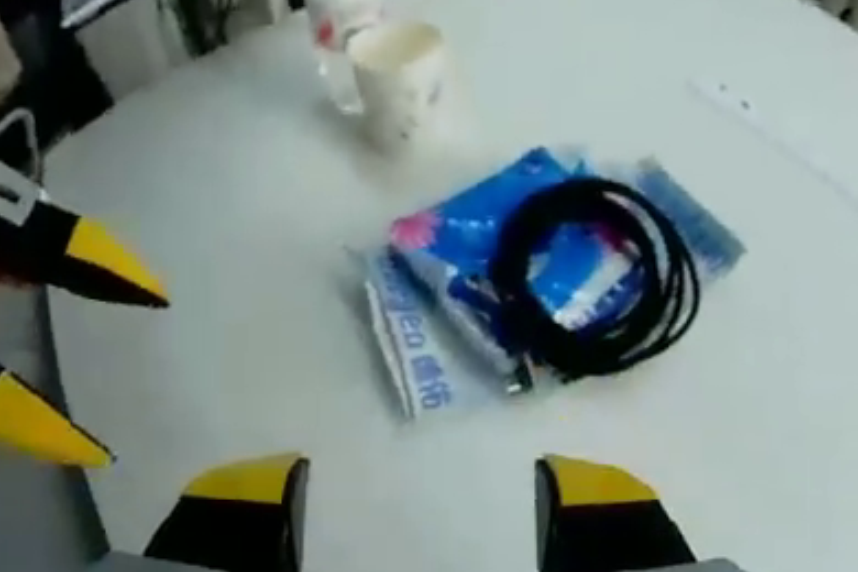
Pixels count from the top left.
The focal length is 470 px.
How much is the width of the white paper cup at pixel (x=403, y=102)?
roughly 59 mm

Report the depth value at the white paper cup at pixel (x=403, y=102).
roughly 301 mm

